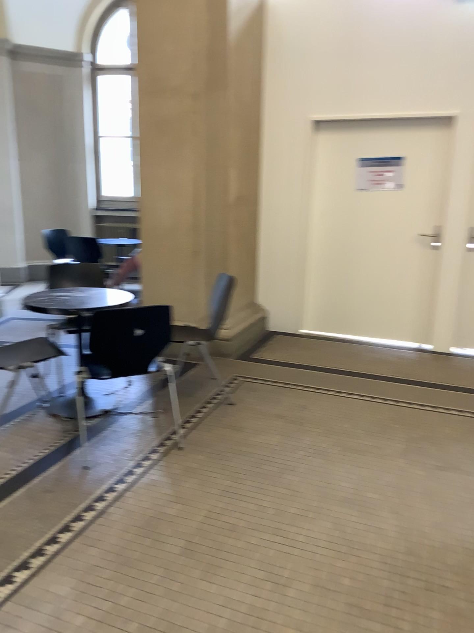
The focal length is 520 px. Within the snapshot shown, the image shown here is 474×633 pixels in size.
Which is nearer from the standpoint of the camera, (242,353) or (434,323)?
(242,353)

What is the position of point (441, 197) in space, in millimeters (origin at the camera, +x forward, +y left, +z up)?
(4543, -1764, 1009)

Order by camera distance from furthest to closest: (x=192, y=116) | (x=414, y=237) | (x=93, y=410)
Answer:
(x=414, y=237) > (x=192, y=116) > (x=93, y=410)

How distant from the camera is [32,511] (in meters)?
2.28

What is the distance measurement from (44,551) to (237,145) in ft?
10.7

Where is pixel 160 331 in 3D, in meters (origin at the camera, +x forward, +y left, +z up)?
(2.73, 0.40, -0.09)

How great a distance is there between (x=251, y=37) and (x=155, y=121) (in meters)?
1.01

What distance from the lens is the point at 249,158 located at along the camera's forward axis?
438 cm

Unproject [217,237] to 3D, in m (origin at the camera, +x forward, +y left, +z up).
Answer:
(4.32, 0.17, 0.63)

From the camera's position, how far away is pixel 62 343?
2834 mm

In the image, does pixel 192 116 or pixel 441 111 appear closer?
pixel 192 116

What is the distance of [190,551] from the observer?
205 centimetres

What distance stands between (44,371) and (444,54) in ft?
12.8

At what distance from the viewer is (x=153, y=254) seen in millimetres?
4406

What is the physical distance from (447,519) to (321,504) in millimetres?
541

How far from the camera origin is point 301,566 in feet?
6.48

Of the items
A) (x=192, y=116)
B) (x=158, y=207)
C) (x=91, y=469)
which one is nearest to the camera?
(x=91, y=469)

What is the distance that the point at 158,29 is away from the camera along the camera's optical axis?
3.93 metres

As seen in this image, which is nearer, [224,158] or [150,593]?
[150,593]

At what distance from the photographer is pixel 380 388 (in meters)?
3.79

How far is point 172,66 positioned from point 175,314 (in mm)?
1907

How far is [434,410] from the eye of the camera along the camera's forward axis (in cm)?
343

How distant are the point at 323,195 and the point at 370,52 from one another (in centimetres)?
124
